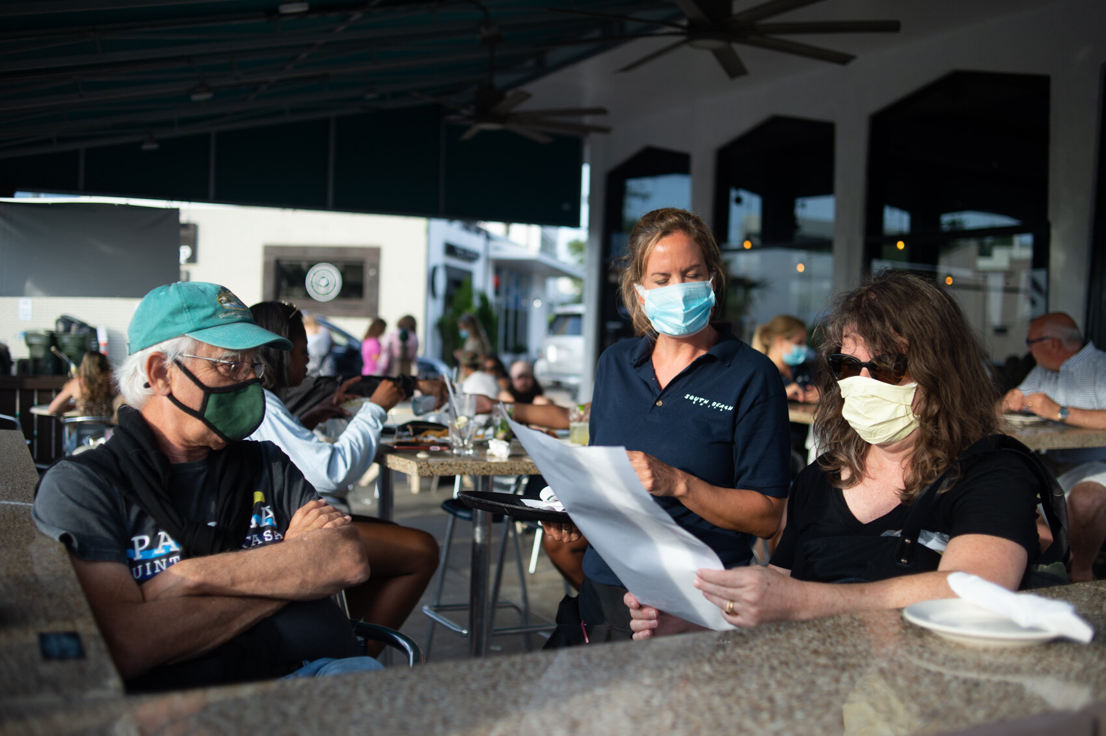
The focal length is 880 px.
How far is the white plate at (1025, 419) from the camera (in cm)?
471.5
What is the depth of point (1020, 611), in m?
1.101
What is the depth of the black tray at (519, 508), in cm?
197.8
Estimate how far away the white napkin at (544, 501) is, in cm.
205.1
